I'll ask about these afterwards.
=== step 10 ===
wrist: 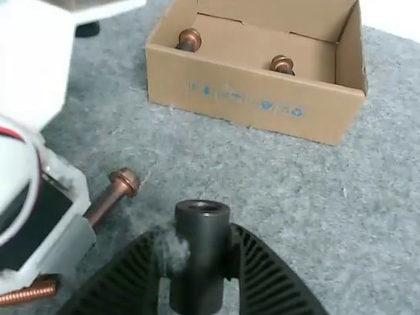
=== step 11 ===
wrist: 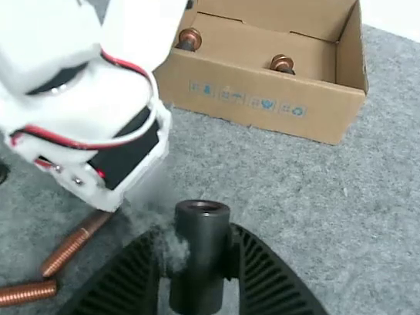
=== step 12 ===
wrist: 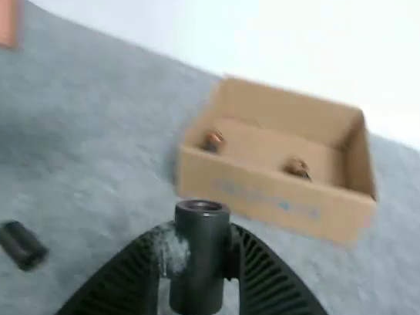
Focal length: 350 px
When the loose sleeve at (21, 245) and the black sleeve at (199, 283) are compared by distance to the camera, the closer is the black sleeve.
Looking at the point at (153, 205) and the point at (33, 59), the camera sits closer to the point at (153, 205).
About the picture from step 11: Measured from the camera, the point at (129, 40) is 5.6 inches away.
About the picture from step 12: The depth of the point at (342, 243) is 10.8 inches.
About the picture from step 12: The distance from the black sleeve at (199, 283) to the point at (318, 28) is 14.7 inches.
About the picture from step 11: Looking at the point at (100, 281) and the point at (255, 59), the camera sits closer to the point at (100, 281).
